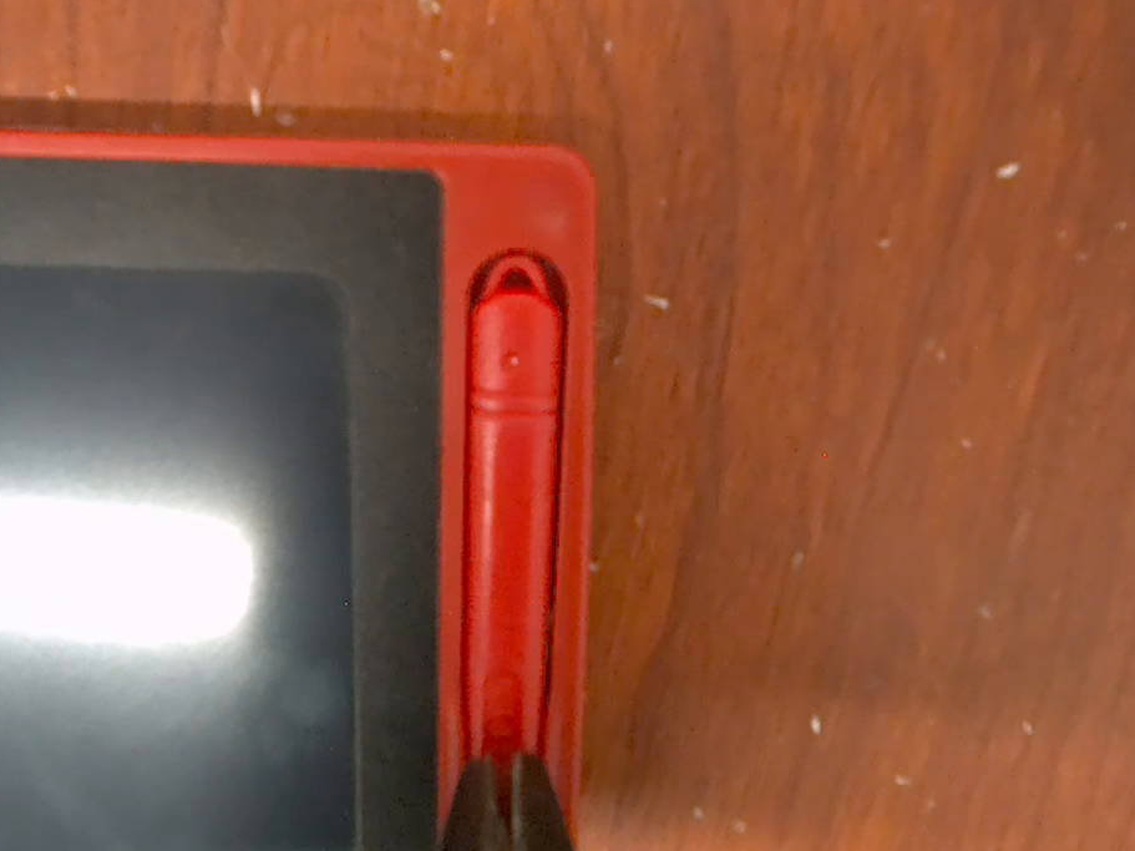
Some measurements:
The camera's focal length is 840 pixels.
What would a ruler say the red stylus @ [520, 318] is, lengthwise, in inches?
2.0 inches.
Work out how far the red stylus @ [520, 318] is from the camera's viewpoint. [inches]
3.3 inches.
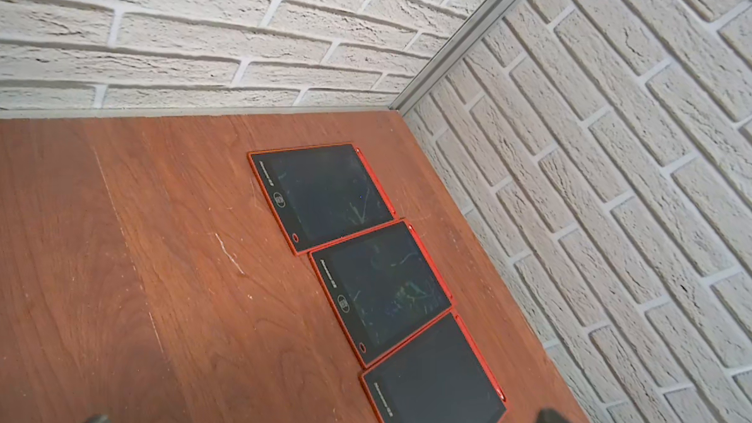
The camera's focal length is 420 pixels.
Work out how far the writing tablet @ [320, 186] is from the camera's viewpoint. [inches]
23.4 inches.
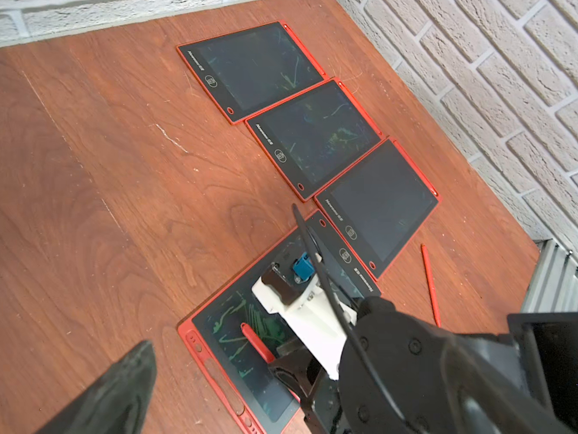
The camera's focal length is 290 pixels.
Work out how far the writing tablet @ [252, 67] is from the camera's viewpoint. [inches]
18.3 inches.
